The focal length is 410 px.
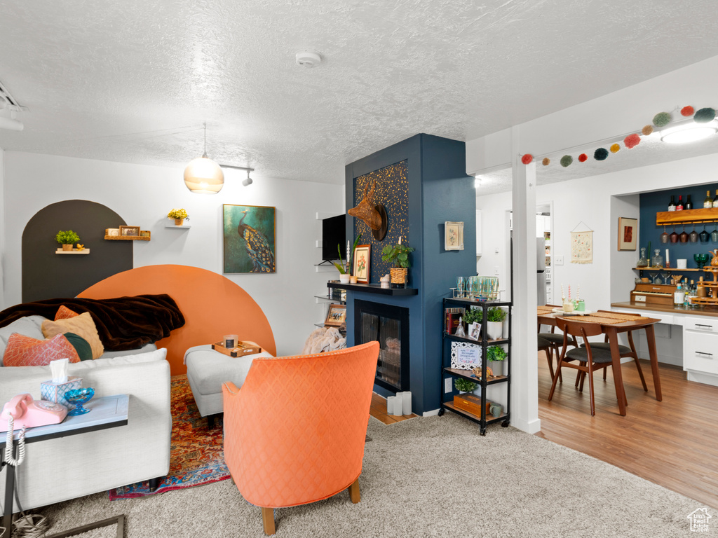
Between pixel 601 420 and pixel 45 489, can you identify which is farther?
pixel 601 420

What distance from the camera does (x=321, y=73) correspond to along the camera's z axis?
247 centimetres

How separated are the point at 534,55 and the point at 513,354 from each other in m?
2.22

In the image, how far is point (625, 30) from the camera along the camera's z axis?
6.50 feet

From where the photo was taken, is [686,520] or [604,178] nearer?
[686,520]

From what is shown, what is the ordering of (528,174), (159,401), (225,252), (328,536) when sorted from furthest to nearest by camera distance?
1. (225,252)
2. (528,174)
3. (159,401)
4. (328,536)

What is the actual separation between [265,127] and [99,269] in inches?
105

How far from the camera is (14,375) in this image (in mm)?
2070

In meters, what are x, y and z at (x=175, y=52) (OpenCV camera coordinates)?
(-1.00, -1.18, 2.21)

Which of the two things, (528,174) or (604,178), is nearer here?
(528,174)

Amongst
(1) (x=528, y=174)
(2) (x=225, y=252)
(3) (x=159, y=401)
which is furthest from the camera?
(2) (x=225, y=252)

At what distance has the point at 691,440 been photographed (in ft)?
9.87

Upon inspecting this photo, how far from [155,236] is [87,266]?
767 mm

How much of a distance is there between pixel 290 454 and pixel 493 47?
231 cm

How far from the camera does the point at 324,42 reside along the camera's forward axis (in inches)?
83.0

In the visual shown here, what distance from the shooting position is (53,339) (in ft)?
8.20

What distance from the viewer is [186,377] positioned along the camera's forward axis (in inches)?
193

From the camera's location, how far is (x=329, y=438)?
6.59 feet

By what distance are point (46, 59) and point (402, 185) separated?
269 centimetres

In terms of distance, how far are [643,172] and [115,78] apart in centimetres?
551

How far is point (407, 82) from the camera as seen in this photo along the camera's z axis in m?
2.59

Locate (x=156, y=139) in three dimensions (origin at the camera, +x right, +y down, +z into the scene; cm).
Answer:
(-189, -121, 379)

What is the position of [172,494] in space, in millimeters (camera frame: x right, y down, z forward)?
(-1077, 1303, 2342)
